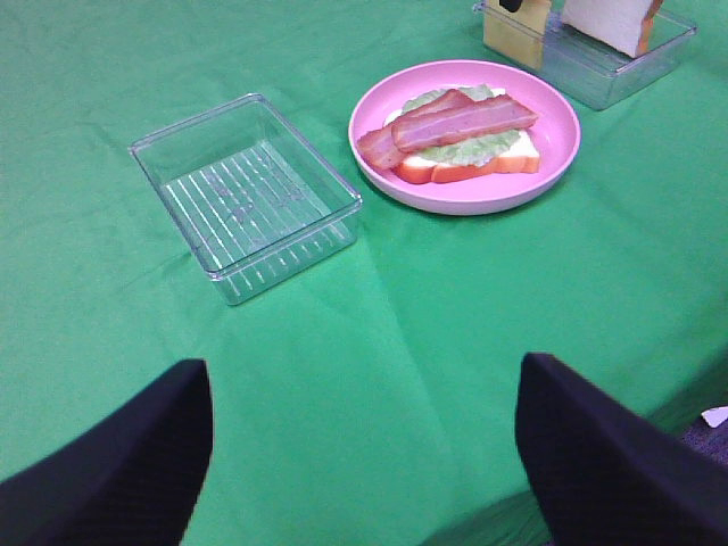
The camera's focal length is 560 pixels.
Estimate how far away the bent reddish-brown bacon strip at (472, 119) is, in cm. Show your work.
True span ~ 13.3 cm
Edges: (393, 137), (528, 108)
Apparent span = sqrt((528 - 393)**2 + (137 - 108)**2) = 138 px
Depth = focal length * true span / apparent span = 560 * 13.3 / 138 = 54.0 cm
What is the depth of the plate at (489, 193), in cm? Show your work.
True span ~ 20.8 cm
Edges: (348, 137), (579, 137)
Apparent span = 579 - 348 = 231 px
Depth = focal length * true span / apparent span = 560 * 20.8 / 231 = 50.4 cm
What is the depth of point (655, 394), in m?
0.39
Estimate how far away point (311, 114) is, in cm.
60.1
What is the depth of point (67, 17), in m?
0.78
